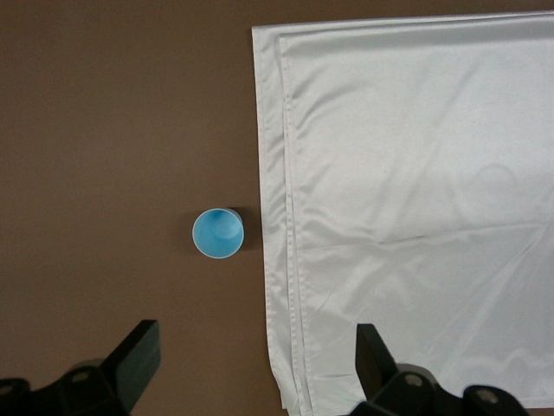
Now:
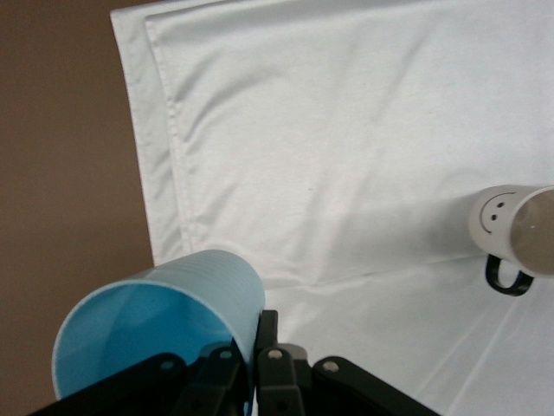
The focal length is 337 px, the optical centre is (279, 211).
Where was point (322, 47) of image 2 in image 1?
[403, 68]
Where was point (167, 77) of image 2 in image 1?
[288, 80]
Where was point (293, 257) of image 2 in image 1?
[367, 221]
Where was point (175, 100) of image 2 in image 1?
[292, 97]
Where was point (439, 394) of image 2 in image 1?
[463, 328]
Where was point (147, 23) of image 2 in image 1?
[281, 39]
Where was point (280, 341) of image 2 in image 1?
[352, 285]
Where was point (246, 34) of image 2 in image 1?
[350, 53]
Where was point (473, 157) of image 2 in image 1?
[501, 156]
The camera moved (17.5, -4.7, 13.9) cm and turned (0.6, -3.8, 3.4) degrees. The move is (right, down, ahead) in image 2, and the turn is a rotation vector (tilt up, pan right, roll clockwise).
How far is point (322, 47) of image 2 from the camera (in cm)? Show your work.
Match in image 1: (403, 68)
Lens distortion: small
Without the rotation = (403, 68) rotated by (-0.6, 3.8, -3.4) degrees = (419, 61)
Parallax in x = 419 - 322 = 97 px
Pixels from centre = 419 - 279 = 140 px
Depth = (focal length * move right - pixels from centre * move ahead) / parallax = (337 * 17.5 - 140 * 13.9) / 97 = (5897.5 - 1946) / 97 = 3951.5 / 97 = 40.7 cm
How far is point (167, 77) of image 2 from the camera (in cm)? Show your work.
Match in image 1: (288, 80)
Lens distortion: small
Without the rotation = (288, 80) rotated by (-0.6, 3.8, -3.4) degrees = (303, 83)
Parallax in x = 303 - 167 = 136 px
Pixels from centre = 303 - 279 = 24 px
Depth = (focal length * move right - pixels from centre * move ahead) / parallax = (337 * 17.5 - 24 * 13.9) / 136 = (5897.5 - 333.6) / 136 = 5563.9 / 136 = 40.9 cm
